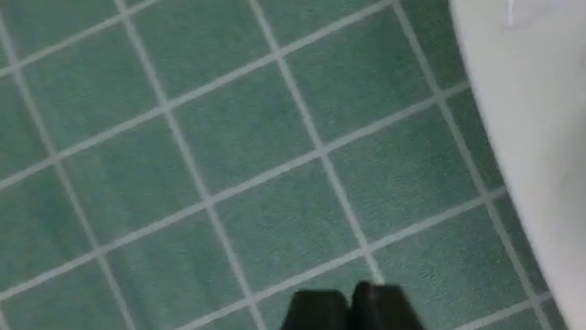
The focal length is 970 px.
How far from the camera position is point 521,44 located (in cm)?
33.9

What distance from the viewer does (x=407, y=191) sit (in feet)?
1.195

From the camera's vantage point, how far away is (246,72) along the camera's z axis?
1.223ft

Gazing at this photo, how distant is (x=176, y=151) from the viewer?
38.0 centimetres

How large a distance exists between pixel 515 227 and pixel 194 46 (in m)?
0.139

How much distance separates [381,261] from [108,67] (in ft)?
0.429

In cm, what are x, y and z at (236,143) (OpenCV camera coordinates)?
(-2.2, -0.8, 37.5)

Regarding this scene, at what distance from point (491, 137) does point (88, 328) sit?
0.575 ft

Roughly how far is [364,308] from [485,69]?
0.772ft

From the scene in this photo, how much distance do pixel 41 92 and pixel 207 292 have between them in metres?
0.104

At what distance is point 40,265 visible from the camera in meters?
0.393

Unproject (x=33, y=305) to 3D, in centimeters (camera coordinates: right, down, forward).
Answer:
(-10.3, 5.6, 39.4)

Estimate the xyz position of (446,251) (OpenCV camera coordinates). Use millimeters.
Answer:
(57, 32, 363)

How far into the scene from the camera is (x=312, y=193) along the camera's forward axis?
14.61 inches

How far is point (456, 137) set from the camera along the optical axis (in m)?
0.360

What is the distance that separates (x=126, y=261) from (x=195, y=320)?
0.117ft

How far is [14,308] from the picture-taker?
1.298 ft

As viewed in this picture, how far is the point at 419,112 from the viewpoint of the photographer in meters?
0.361
